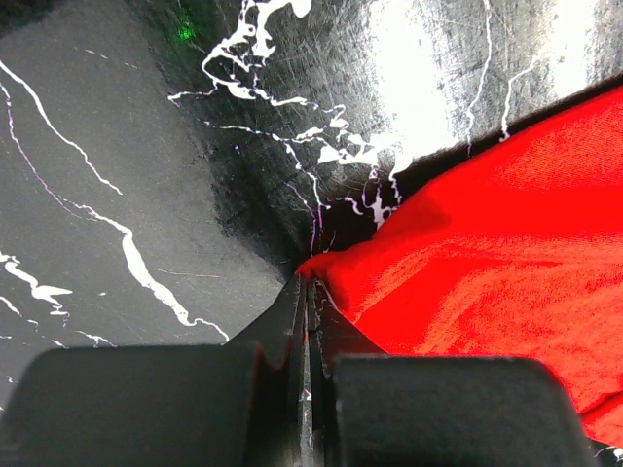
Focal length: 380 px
Prompt: Has the point at [487, 285] got more than 90 mm of space between it and the camera?
Response: Yes.

Prompt: Has the point at [74, 306] got more than 300 mm of space between it and the camera?
Response: No.

Prompt: Has the point at [489, 38] got more than 70 mm of space between it and the camera?
Response: Yes.

Prompt: Has the point at [67, 311] got more than 260 mm of space between it and the camera?
Response: No.

Prompt: Has the point at [575, 191] got more than 50 mm of space between it and the camera?
Response: Yes.

Prompt: Has the point at [352, 44] got more than 71 mm of space between it and the camera?
Response: Yes.

Prompt: Is the point at [119, 233] at less than 180 mm from the camera?
Response: Yes.

